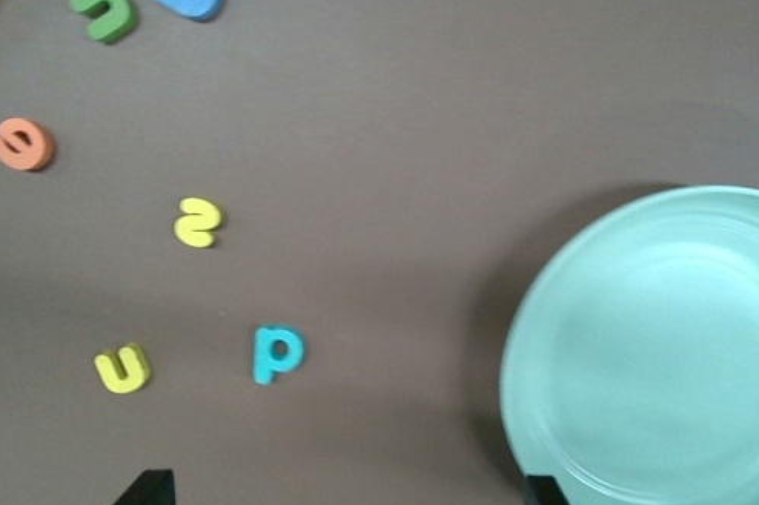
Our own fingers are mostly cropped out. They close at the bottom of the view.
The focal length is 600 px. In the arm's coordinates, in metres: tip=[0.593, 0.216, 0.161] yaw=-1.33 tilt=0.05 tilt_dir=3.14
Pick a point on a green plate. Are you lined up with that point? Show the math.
Green plate: pixel (692, 359)
Going straight down, the gripper lands at: (374, 332)
Offset right in the image ≈ 0.171 m
Offset up in the image ≈ -0.016 m
Image right, in the arm's axes = (cos(yaw), sin(yaw)) = (cos(-1.33), sin(-1.33)) = (0.238, -0.971)
Image up, in the arm's axes = (-sin(yaw), cos(yaw)) = (0.971, 0.238)
Move = offset right × image right + offset up × image up = 0.171 × (0.238, -0.971) + (-0.016) × (0.971, 0.238) = (0.025, -0.170) m
Goal = tip + move = (0.593, 0.216) + (0.025, -0.170) = (0.618, 0.046) m
Length of the move = √(0.025² + (-0.170)²) = 0.172 m
Lined up (within 0.02 m)? 0.172 ≥ 0.02, so no
